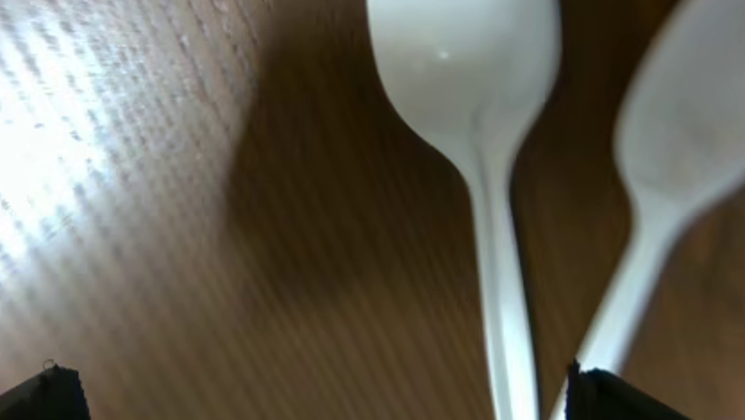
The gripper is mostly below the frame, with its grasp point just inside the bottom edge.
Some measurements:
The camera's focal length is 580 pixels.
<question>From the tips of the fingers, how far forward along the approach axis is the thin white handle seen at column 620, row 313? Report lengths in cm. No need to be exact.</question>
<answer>5</answer>
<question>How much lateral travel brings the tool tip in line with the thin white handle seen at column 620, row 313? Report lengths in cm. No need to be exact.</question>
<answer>right: 8</answer>
